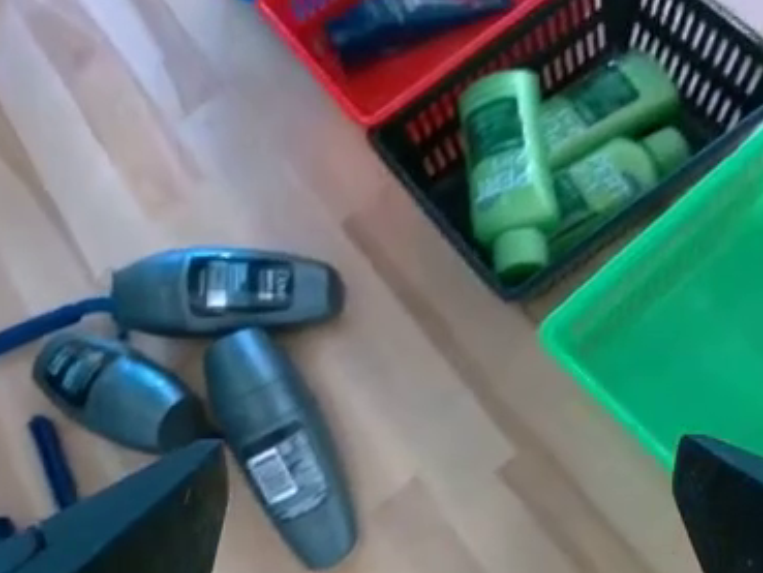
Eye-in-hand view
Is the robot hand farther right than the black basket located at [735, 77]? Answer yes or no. no
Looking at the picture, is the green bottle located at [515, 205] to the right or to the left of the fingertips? right
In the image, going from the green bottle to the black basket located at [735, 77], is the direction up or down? up
